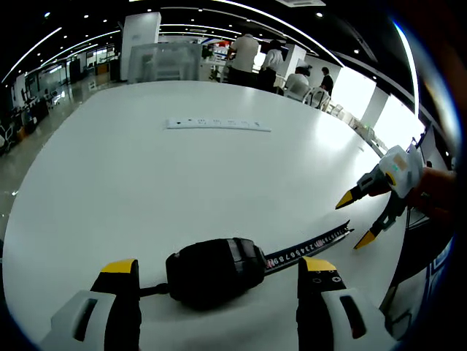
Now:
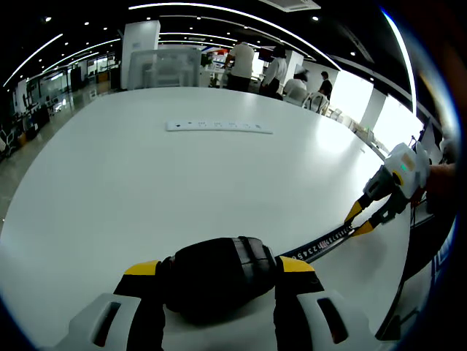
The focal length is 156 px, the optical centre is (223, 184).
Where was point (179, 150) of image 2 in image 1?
[178, 147]
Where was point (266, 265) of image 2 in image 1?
[255, 263]
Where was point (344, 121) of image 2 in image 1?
[345, 118]
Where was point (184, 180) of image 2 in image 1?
[183, 179]
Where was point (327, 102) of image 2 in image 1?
[329, 98]
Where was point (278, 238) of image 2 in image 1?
[272, 236]
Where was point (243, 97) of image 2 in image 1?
[243, 92]
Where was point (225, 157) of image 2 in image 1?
[224, 155]
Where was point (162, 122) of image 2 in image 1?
[162, 118]
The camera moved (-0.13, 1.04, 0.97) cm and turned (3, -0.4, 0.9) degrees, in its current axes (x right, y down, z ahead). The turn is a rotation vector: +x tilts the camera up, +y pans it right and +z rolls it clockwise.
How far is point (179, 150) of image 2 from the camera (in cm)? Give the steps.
Same point in image 1: (178, 147)
Lens distortion: small
With the camera's turn undone = (178, 147) rotated by (-3, 0.4, -0.9) degrees = (179, 156)
Parallax in y = 156 − 150 = 6 px, too small to triangulate
Estimated depth ≈ 27.5 cm
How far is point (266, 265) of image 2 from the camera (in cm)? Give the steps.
Same point in image 1: (255, 263)
Lens distortion: too large to triangulate
Estimated depth ≈ 8.8 cm
